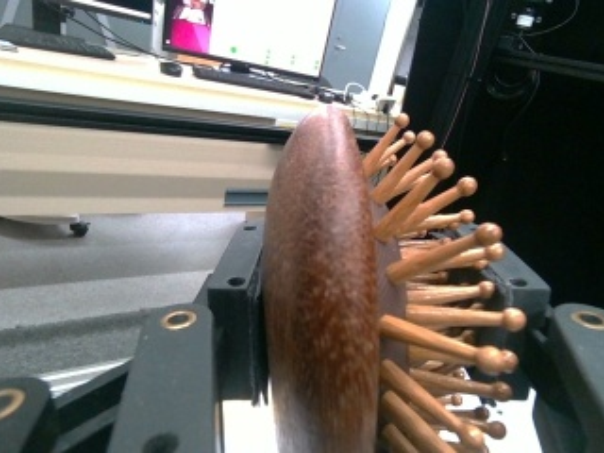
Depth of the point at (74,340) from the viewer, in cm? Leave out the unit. 121.8
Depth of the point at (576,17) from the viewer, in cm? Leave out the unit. 107.5
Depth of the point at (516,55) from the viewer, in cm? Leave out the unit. 115.8
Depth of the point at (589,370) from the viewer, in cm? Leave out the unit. 6.1
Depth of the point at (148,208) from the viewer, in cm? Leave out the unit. 133.4
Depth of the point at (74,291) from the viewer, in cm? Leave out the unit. 140.1
